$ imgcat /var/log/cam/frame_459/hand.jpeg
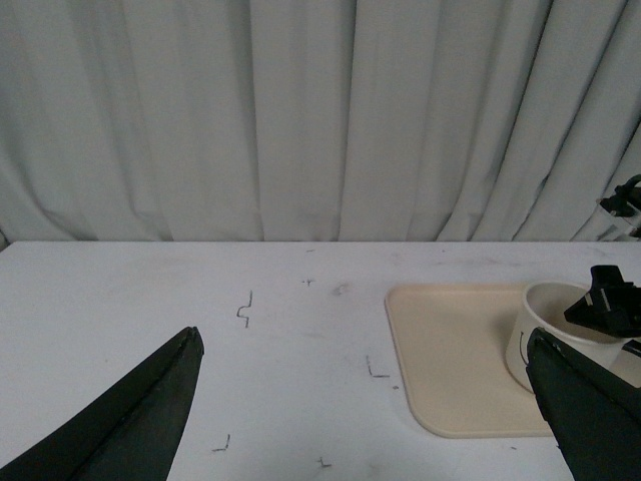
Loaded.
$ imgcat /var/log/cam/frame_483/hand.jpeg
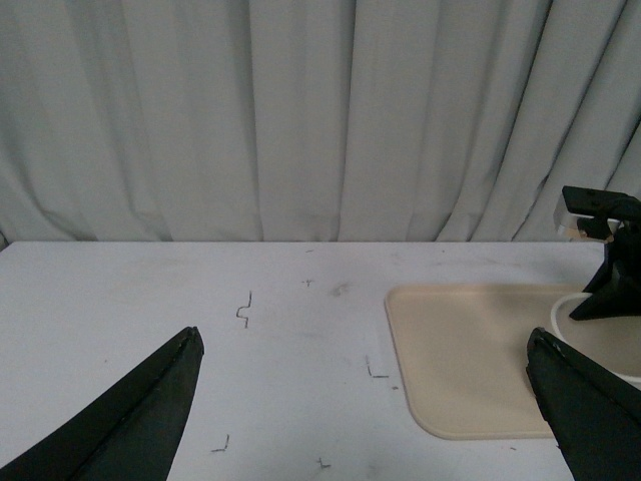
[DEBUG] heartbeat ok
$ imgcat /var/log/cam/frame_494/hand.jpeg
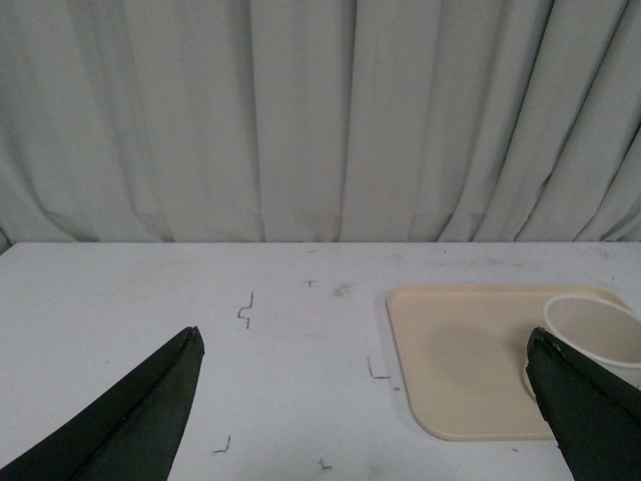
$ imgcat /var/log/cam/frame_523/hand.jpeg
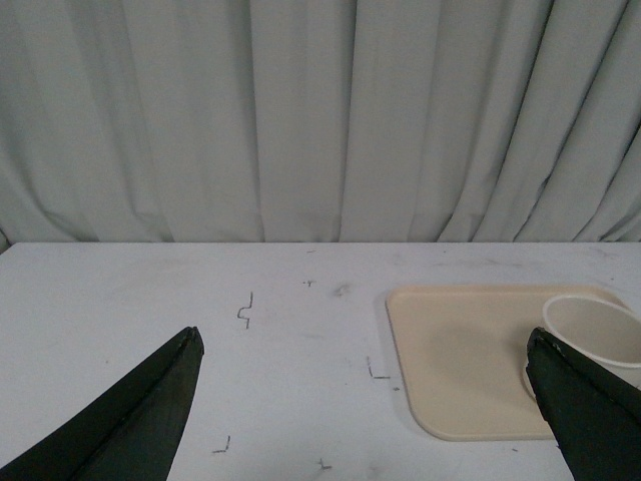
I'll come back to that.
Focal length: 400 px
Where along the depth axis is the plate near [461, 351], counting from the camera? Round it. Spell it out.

forty-four centimetres

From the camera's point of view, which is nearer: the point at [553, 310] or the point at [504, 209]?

the point at [553, 310]

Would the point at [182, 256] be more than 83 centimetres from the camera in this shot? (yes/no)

no

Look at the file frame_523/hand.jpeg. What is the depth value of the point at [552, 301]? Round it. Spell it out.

forty-one centimetres

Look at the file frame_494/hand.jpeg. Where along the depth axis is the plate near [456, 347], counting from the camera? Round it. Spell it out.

forty-five centimetres

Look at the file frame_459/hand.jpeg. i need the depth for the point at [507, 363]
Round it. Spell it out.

forty-three centimetres

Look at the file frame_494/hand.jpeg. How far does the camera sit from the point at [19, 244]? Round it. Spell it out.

sixty-four centimetres

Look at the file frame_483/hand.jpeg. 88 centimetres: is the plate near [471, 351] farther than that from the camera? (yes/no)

no

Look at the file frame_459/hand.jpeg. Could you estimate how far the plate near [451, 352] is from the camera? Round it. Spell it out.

forty-four centimetres

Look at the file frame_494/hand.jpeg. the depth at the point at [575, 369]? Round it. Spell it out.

eight centimetres

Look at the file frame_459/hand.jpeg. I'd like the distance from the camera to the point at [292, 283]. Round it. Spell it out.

fifty-five centimetres

